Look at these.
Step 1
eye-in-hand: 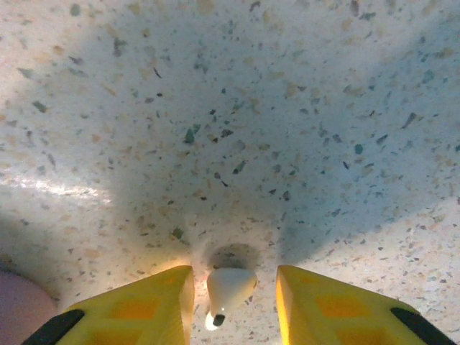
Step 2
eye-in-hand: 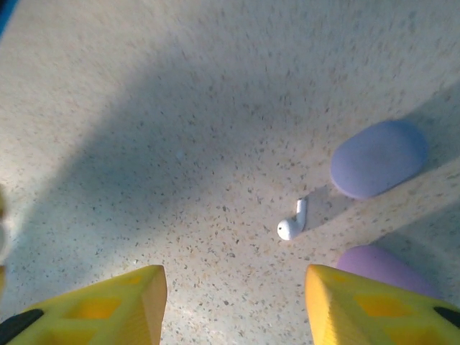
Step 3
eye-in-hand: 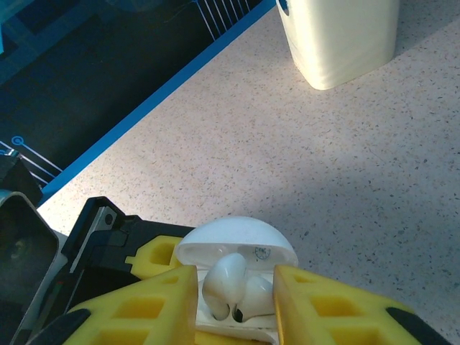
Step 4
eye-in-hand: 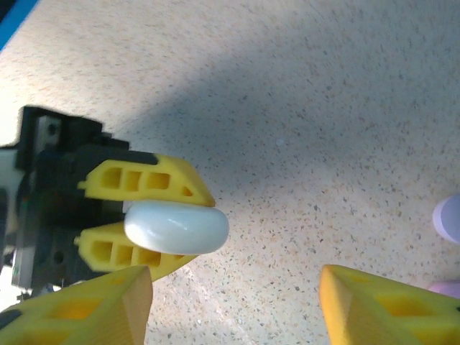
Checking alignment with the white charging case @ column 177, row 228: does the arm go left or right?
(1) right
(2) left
2
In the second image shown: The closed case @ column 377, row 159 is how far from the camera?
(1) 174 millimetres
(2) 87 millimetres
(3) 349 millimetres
1
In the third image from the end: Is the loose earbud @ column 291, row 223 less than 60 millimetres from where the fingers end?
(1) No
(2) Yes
1
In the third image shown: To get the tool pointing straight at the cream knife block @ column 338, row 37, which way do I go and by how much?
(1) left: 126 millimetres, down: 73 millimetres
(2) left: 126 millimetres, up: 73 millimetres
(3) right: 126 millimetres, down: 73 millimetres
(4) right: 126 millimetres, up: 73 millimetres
4
